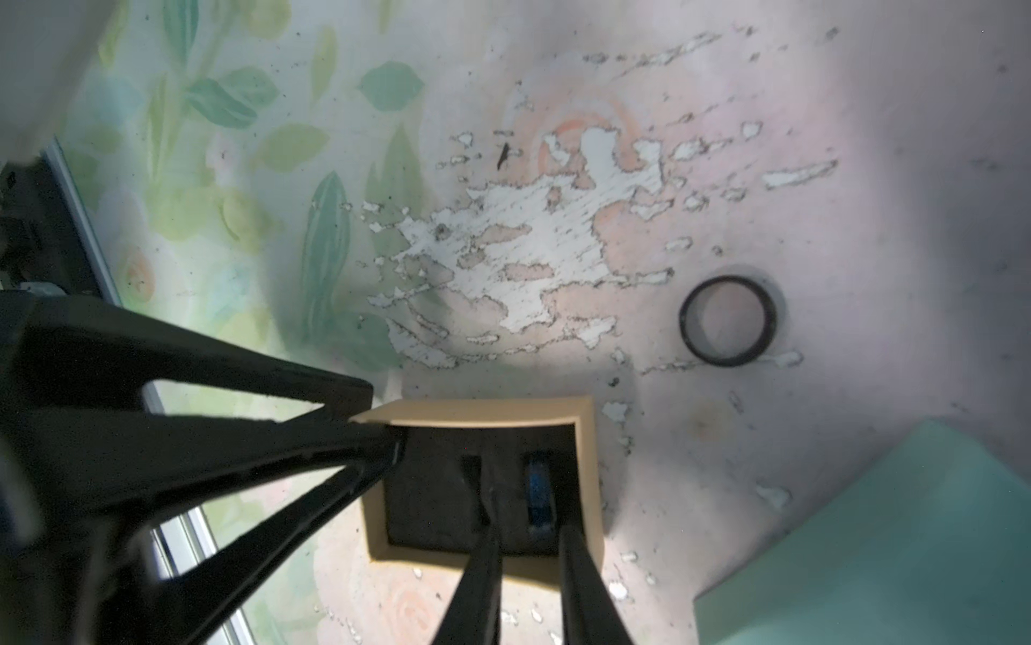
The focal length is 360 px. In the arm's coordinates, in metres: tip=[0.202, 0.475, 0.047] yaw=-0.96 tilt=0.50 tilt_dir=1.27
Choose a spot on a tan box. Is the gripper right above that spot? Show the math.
Tan box: at (588, 481)
Spot straight below the gripper: (544, 497)
Offset right in the image ≈ 0.014 m
Offset up in the image ≈ 0.009 m
Image right, in the arm's axes = (cos(yaw), sin(yaw)) = (cos(-0.96), sin(-0.96)) = (0.574, -0.819)
Image up, in the arm's axes = (-sin(yaw), cos(yaw)) = (0.819, 0.574)
Move = offset right * image right + offset up * image up = 0.014 * (0.574, -0.819) + 0.009 * (0.819, 0.574) = (0.015, -0.006) m
Goal = tip + move = (0.202, 0.475) + (0.015, -0.006) = (0.217, 0.469) m
Distance to move = sqrt(0.015^2 + (-0.006)^2) = 0.016 m
Lined up (within 0.02 m)? 0.016 < 0.02, so yes
